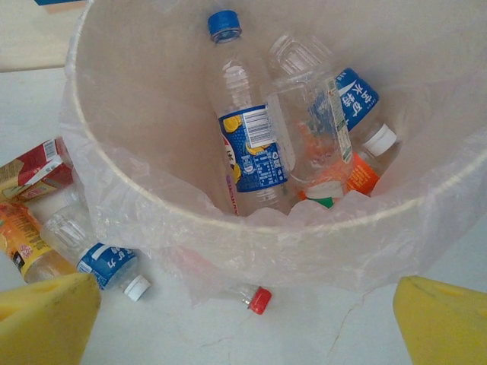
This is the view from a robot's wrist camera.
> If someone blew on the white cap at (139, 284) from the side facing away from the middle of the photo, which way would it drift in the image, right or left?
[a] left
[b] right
b
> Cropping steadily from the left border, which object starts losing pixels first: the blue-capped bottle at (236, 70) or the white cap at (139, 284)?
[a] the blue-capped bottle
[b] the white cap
b
